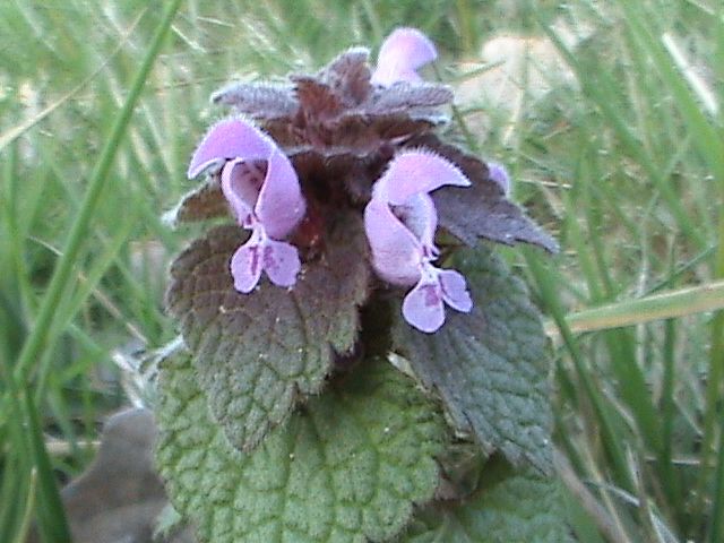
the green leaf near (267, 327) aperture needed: 1.1 cm
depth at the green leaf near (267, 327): 9.9 cm
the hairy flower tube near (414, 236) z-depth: 9.6 cm
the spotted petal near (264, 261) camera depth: 9.5 cm
